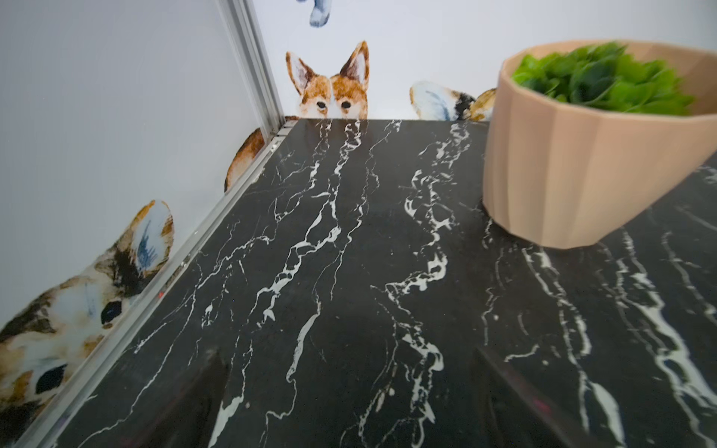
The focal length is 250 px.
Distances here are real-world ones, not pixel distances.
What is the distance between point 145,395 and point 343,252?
177 mm

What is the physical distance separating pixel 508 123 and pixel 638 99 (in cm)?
7.9

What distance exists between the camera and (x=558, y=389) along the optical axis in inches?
6.09

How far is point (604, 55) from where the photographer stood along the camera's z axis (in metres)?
0.180

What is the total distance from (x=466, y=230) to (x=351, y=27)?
325 mm

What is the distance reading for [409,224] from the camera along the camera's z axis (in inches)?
10.13

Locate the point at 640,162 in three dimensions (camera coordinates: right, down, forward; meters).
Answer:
(0.166, -0.030, 0.144)

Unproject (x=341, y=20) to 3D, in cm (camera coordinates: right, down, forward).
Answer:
(-1.4, -27.4, 36.9)

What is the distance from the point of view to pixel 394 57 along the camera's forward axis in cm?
38.3

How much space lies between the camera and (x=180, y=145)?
326mm

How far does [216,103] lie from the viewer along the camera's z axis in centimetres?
37.4

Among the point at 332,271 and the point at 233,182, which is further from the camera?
the point at 233,182

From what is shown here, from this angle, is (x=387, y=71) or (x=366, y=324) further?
(x=387, y=71)

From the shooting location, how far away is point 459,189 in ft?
0.932

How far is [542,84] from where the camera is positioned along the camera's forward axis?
19.1 cm

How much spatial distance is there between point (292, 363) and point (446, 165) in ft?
0.875

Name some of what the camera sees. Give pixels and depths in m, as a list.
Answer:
- plant pot (574, 162): 0.157 m

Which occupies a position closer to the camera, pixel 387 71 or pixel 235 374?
pixel 235 374
